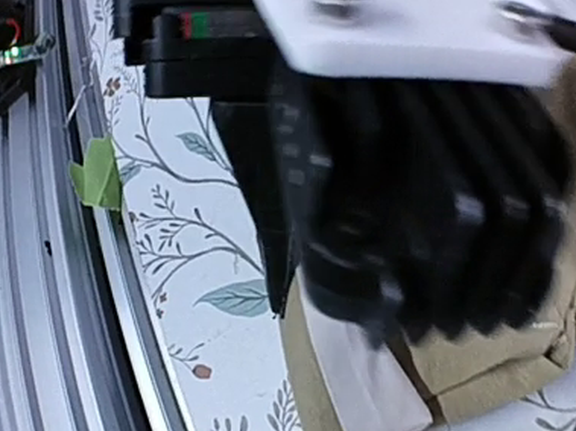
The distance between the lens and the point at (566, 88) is sixteen centimetres.
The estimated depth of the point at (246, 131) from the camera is twelve centimetres.
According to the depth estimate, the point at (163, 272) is twenty-two centimetres from the camera.
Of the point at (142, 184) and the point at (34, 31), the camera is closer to the point at (142, 184).
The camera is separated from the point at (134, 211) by twenty-four centimetres.
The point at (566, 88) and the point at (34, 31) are thirty-nine centimetres apart.
